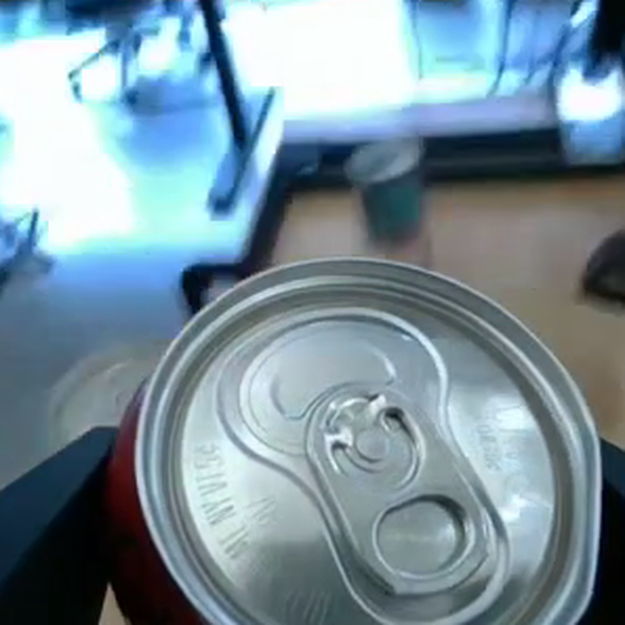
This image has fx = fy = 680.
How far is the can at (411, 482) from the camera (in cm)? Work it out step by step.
Actual size ≈ 5.8 cm
Endpoints: (108, 482), (598, 482)
Size in the image = 598 − 108 = 490 px
Depth = focal length × actual size / size in the image = 680 × 5.8 / 490 = 8.0 cm
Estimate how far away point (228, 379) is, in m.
0.09
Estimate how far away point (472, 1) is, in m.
2.75
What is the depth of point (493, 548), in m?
0.08
